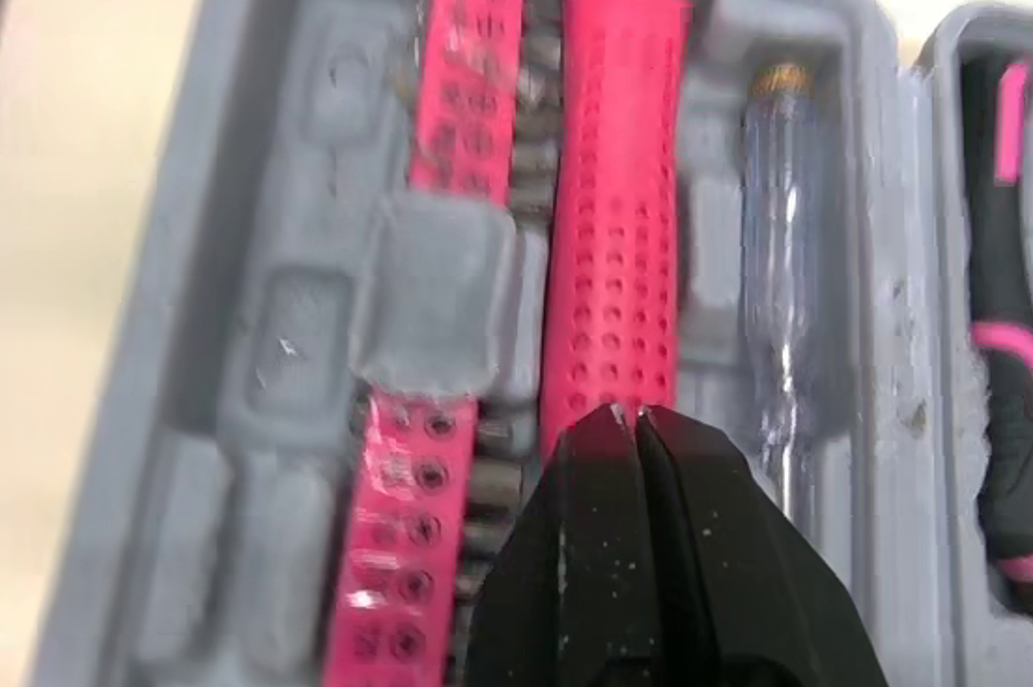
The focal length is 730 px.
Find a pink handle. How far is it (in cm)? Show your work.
Position in the image: (619, 200)
Edge pixels: (556, 215), (677, 221)
Size in the image = √((677 - 556)² + (221 - 215)²) = 121 px
Actual size ≈ 2.1 cm
Distance from the camera = focal length · actual size / size in the image = 730 · 2.1 / 121 = 12.7 cm
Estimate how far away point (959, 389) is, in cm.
12.0
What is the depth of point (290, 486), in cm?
10.4
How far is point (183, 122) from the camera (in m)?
0.11
